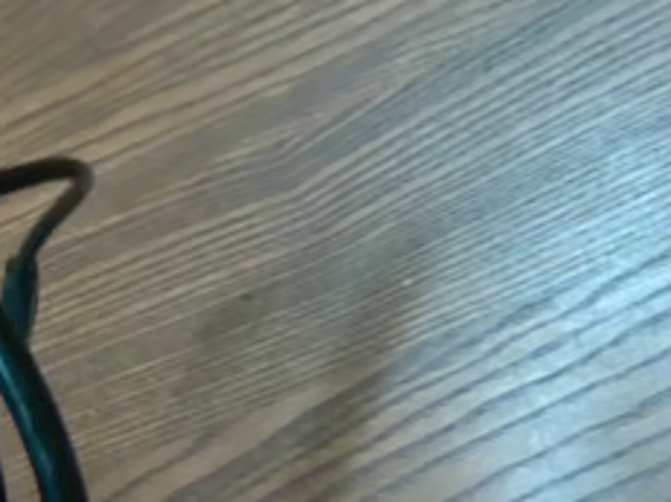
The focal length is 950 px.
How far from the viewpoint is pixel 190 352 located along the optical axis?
1.182 feet

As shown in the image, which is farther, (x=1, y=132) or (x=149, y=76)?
(x=1, y=132)

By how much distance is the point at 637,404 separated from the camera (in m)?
0.296

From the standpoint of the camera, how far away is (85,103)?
39.5 centimetres

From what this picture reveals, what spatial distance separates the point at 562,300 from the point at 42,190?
8.65 inches

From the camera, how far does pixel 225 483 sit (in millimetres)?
348

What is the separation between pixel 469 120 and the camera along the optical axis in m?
0.328

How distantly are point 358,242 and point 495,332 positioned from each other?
0.193ft

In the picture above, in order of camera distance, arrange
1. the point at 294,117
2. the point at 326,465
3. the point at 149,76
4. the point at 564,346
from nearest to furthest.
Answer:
the point at 564,346
the point at 326,465
the point at 294,117
the point at 149,76

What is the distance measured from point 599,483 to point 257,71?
194 mm

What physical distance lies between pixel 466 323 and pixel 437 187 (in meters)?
0.049

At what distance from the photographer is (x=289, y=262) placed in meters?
0.349

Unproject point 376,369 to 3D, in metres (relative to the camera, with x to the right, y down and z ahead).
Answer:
(0.014, 0.041, 0.330)

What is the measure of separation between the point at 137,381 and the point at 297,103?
0.403ft

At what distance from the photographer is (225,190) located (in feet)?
1.192

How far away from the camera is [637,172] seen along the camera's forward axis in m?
0.304

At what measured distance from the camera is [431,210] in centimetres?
32.9

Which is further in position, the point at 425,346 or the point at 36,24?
the point at 36,24

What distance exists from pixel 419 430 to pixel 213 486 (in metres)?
0.081

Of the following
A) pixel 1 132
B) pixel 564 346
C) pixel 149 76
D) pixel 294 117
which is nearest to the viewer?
pixel 564 346

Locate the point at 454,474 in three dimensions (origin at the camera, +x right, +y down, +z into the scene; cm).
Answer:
(4.0, 7.3, 31.6)

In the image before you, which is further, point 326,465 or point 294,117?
point 294,117

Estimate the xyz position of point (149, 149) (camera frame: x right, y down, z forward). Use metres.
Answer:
(-0.074, -0.041, 0.380)
